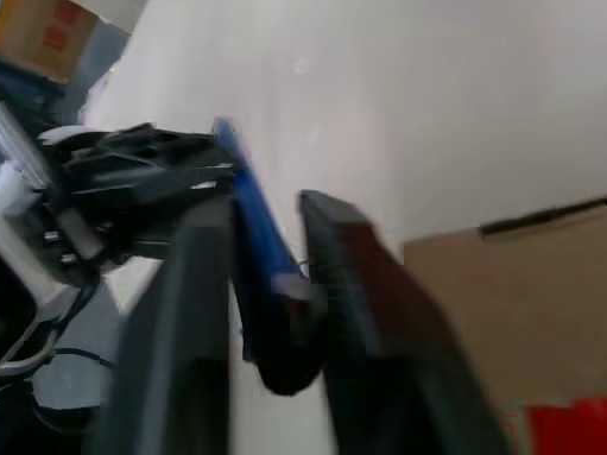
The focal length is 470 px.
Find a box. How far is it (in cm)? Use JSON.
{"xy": [532, 289], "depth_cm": 12.0}
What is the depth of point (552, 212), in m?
0.127
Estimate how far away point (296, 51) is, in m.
0.323
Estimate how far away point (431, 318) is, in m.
0.066
